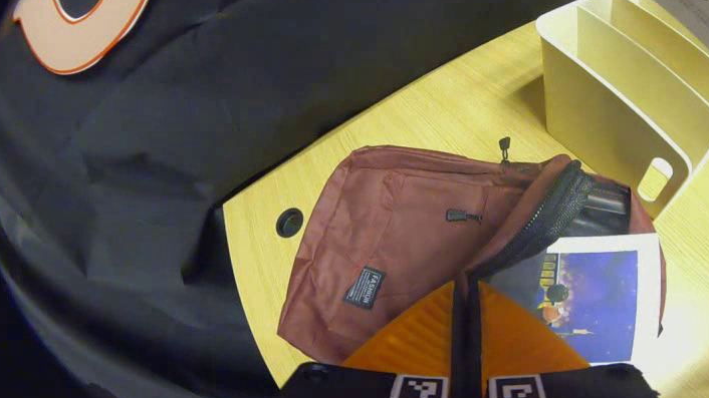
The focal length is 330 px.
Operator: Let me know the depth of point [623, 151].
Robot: From where the picture was taken, point [623, 151] is about 9.7 in away.
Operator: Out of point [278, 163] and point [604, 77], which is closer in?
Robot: Between point [278, 163] and point [604, 77], the one that comes first in depth is point [604, 77].
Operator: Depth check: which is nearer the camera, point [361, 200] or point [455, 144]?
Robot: In the depth comparison of point [361, 200] and point [455, 144], the closer one is point [361, 200].
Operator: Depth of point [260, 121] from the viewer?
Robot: In this image, the depth of point [260, 121] is roughly 18.4 in.
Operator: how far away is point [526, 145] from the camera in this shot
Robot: The distance from the camera to point [526, 145] comes out to 15.5 in.
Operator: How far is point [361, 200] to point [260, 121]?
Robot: The actual distance between point [361, 200] and point [260, 121] is close to 9.1 in.
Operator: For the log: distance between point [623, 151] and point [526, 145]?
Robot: Point [526, 145] lies at a distance from point [623, 151] of about 6.2 in.
